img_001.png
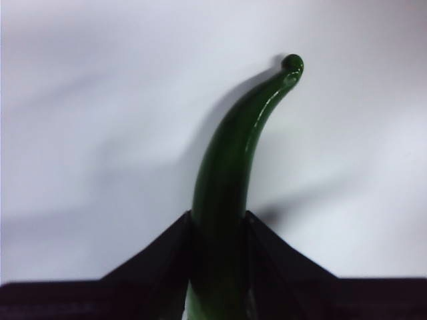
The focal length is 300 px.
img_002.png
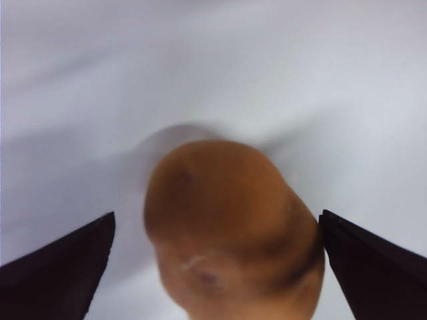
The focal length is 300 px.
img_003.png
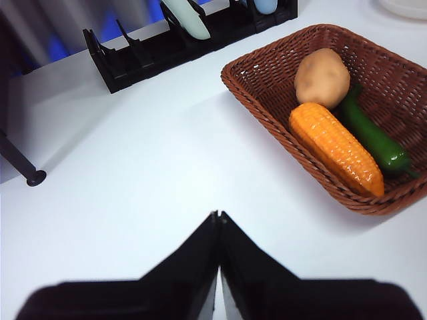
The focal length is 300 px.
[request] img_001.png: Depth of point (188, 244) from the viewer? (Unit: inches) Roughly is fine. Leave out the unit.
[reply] 5
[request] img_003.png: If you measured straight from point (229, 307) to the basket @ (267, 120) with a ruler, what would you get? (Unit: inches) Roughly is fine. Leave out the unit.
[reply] 11
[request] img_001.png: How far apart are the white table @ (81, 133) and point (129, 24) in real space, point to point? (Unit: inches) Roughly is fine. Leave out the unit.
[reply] 2
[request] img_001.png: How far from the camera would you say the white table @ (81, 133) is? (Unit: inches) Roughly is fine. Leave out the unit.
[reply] 6
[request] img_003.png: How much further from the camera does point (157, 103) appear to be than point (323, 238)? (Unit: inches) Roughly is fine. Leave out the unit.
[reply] 8
